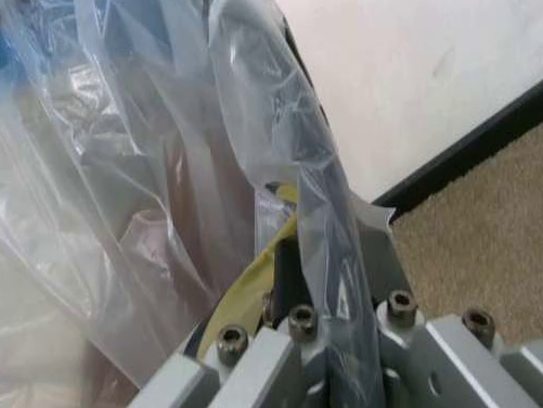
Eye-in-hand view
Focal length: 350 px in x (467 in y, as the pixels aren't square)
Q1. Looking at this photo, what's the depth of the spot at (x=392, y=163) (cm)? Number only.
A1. 49.3

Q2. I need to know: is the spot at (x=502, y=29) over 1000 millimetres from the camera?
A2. Nope

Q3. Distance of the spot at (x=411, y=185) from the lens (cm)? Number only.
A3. 51.1

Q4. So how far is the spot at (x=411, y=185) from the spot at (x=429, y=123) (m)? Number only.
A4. 0.074

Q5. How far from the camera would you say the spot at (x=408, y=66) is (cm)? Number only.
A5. 42.0

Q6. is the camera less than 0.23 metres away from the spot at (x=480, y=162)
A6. Nope

